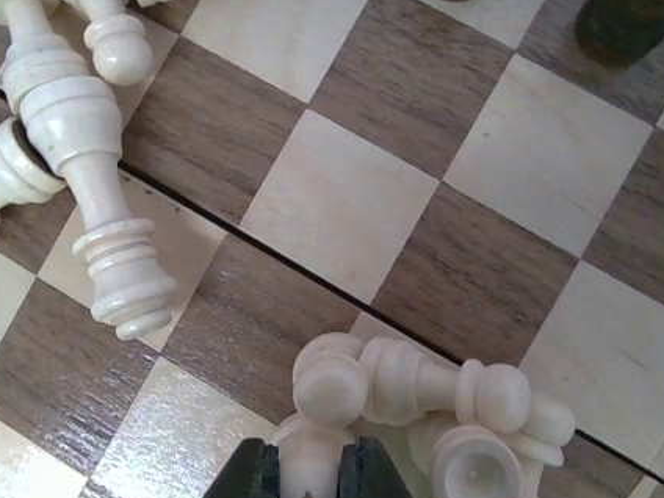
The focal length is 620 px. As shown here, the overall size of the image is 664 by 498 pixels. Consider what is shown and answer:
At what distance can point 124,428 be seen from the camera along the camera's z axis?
0.12m

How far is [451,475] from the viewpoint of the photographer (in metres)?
0.09

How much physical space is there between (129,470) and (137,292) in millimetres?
42

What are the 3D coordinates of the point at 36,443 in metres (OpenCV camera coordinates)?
(-0.061, 0.040, 0.123)

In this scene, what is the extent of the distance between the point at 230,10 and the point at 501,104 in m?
0.06

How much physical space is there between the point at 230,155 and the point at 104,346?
0.05 meters

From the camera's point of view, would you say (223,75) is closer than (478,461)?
No

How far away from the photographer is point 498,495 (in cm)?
8.9

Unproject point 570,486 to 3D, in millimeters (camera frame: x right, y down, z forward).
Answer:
(46, 45, 118)

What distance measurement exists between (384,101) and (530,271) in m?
0.04

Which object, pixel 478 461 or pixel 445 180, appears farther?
pixel 445 180

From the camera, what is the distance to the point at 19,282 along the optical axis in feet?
0.41

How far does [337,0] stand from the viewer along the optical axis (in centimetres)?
12.4

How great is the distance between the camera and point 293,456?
0.09 m

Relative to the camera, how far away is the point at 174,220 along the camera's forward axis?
0.403ft

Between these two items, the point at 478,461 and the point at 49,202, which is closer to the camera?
the point at 478,461

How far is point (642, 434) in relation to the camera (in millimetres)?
118

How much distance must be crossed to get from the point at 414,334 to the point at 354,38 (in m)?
0.06

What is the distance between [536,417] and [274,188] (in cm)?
6.4

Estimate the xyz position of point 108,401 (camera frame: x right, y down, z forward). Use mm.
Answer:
(-45, 31, 122)

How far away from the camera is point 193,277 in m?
0.12
